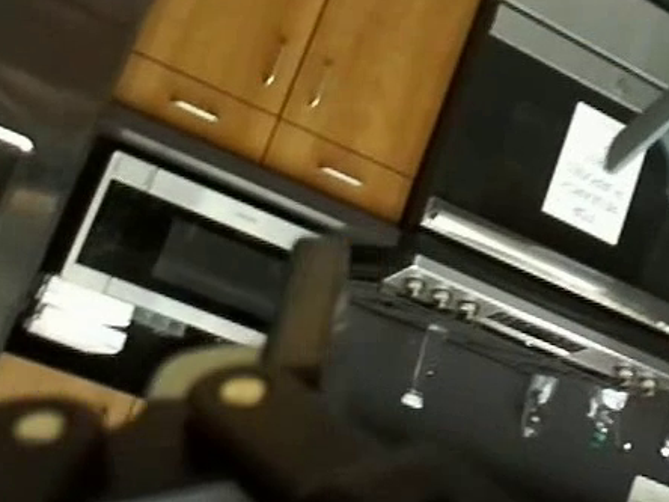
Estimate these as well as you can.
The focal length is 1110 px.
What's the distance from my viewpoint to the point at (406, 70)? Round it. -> The point at (406, 70) sits about 232 cm away.
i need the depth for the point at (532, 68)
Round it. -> Roughly 234 cm.
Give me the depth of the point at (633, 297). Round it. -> It's 239 cm away.
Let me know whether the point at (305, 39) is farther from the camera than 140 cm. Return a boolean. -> True
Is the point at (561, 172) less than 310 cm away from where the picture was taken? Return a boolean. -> True
